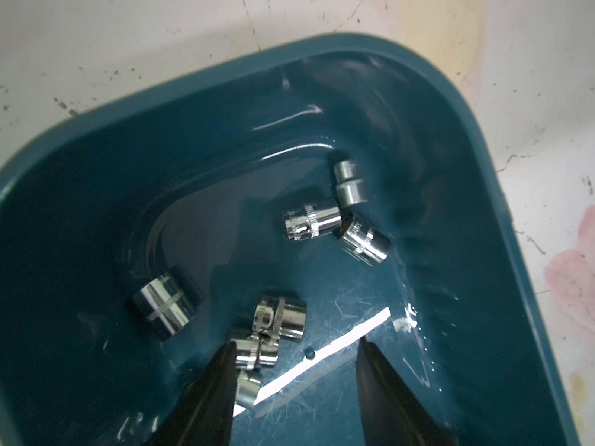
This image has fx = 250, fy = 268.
Along the viewing direction, how far away is point (538, 95)? Use a full sentence. Point (538, 95) lies at roughly 168 mm from the camera.
Could you estimate how far point (134, 23) is from the camera? Use a full sentence. In camera coordinates, point (134, 23) has a depth of 128 mm.
Which one is deeper in the image, point (542, 365) or point (169, 246)? Use a full sentence. Of point (169, 246) and point (542, 365), the camera is farther from point (169, 246).
how far is point (351, 422) from point (269, 295) in real life
Use a full sentence. The distance from point (269, 295) to point (351, 422) is 89 mm.
Estimate the distance between the camera and point (269, 295). Use a full sentence. The camera sees point (269, 295) at a depth of 138 mm.
how about point (351, 422), is it farther than 210 mm from the camera no
Quick one: depth of point (136, 401)? Use a full sentence. Measured from the camera, point (136, 401) is 108 mm away.
